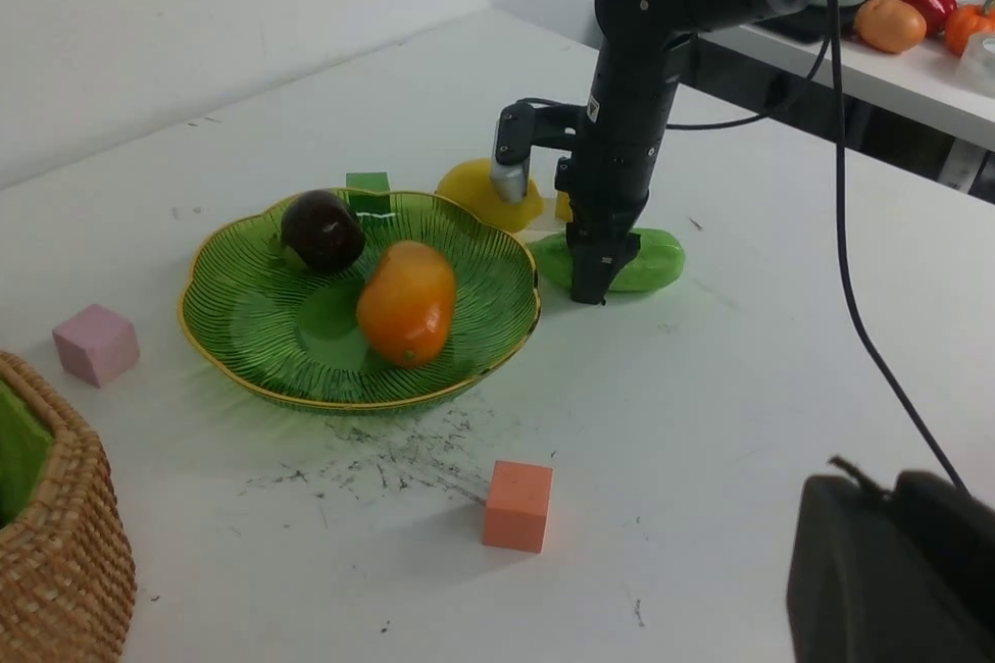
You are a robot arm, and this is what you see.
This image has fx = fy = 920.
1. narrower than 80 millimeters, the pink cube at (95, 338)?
yes
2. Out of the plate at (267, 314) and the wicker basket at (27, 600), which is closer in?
the wicker basket
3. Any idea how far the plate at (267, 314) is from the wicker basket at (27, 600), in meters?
about 0.292 meters
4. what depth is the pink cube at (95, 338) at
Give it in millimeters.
about 577 millimeters
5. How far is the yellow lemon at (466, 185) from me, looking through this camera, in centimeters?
about 72.6 centimeters
